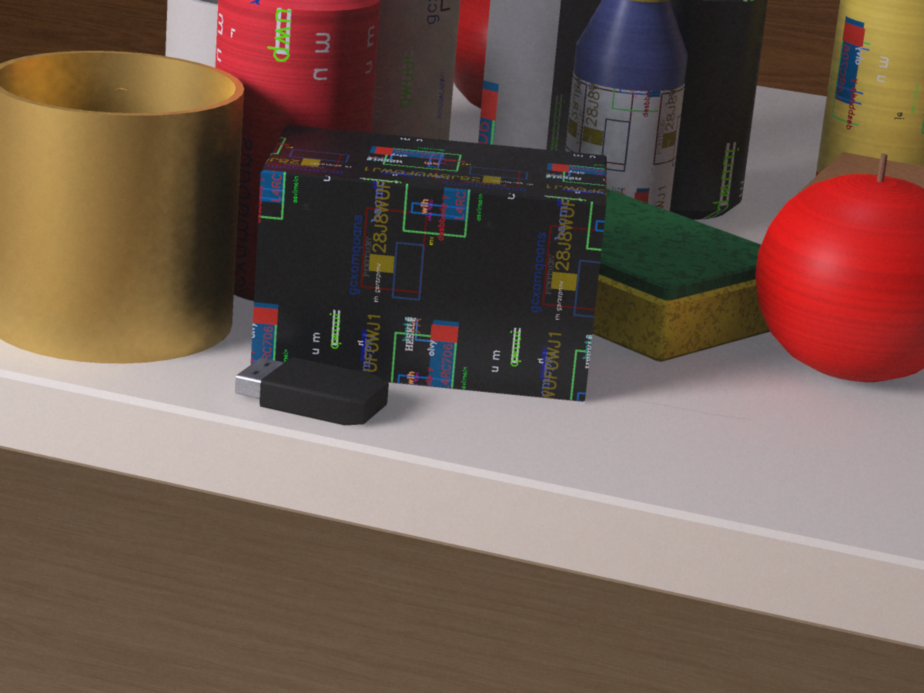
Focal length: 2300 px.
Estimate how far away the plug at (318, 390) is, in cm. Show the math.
Physical size ≈ 5.2 cm
Endpoints: (238, 373), (385, 405)
Apparent size = √((385 − 238)² + (405 − 373)²) = 150 px
Depth = focal length × physical size ÷ apparent size = 2300 × 5.2 ÷ 150 = 79.7 cm
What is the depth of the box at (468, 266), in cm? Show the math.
Physical size ≈ 12.0 cm
Endpoints: (257, 245), (597, 279)
Apparent size = √((597 − 257)² + (279 − 245)²) = 342 px
Depth = focal length × physical size ÷ apparent size = 2300 × 12.0 ÷ 342 = 80.7 cm
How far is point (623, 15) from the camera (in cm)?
96.0
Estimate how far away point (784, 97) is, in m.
1.278
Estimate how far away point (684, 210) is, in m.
1.034
